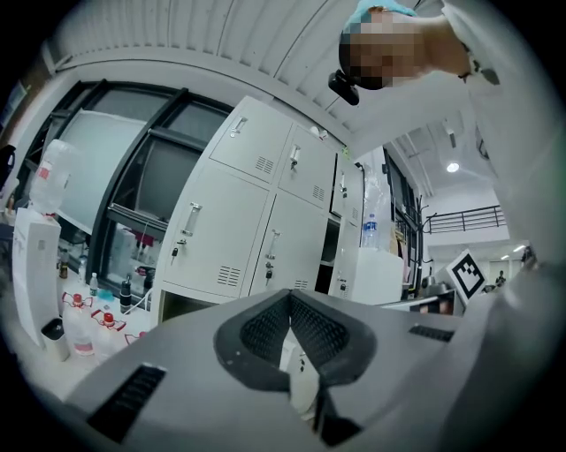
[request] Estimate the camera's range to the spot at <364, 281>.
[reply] 65.3 centimeters
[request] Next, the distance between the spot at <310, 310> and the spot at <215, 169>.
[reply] 50.5 centimeters
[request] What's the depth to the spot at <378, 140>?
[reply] 126.9 centimeters
